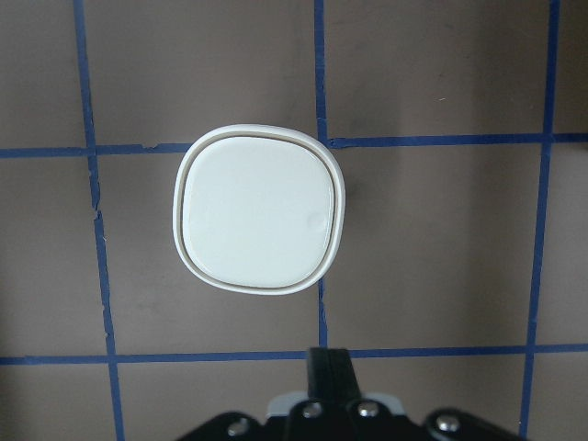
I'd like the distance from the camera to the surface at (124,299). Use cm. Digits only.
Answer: 47.6
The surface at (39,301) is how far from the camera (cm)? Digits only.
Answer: 47.6
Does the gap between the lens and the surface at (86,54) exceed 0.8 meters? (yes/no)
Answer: no
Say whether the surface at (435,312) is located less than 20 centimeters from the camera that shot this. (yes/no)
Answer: no
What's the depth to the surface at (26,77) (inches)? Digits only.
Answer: 16.9
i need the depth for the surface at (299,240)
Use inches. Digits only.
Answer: 12.7
